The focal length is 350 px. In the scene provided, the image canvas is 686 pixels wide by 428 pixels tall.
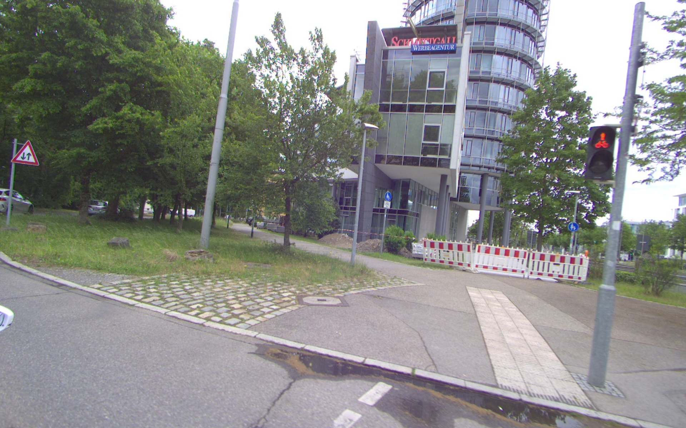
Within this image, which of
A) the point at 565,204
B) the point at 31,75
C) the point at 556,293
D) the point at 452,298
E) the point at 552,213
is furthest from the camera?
the point at 565,204

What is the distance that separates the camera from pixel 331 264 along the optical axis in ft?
33.9

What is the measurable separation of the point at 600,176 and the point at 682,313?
787cm

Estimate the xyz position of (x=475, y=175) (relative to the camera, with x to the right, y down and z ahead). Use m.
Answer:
(17.15, -6.06, 46.14)

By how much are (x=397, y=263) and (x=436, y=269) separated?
1.57m

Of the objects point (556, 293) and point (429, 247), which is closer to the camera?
point (556, 293)

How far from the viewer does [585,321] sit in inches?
262

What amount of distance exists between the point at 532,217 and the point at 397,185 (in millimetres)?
13666

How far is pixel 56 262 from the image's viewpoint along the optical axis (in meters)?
7.01

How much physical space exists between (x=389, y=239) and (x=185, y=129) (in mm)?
10060

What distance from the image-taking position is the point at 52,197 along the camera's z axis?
36.3 meters

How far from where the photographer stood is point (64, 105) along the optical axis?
13.6 m

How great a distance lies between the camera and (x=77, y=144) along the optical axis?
1306 cm

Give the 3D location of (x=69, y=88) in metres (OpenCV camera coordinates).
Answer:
(-9.74, -4.60, 12.48)

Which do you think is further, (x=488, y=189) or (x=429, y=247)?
(x=488, y=189)

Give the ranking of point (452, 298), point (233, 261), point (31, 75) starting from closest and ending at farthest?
point (452, 298) → point (233, 261) → point (31, 75)

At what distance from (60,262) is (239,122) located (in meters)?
5.16

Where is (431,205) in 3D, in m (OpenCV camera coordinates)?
(9.58, -1.89, 38.98)

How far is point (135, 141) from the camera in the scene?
40.3 feet

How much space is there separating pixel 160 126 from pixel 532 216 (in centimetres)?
2314

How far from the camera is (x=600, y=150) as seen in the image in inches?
154

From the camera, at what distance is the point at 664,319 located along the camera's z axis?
7.80m

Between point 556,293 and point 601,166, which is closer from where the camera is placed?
point 601,166
